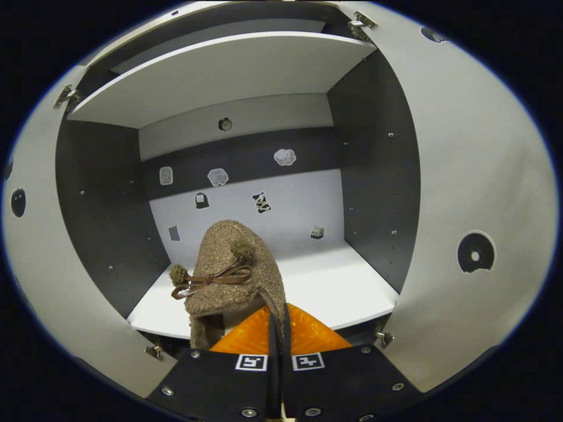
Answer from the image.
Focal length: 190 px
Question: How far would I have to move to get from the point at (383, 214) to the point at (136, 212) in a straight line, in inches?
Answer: 21.4

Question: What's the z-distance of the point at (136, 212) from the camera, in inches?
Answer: 14.3

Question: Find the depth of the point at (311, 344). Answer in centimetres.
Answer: 7.9

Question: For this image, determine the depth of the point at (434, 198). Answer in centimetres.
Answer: 15.2

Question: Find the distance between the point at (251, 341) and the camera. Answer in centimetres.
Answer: 8.4

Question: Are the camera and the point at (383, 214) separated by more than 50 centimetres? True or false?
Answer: False.

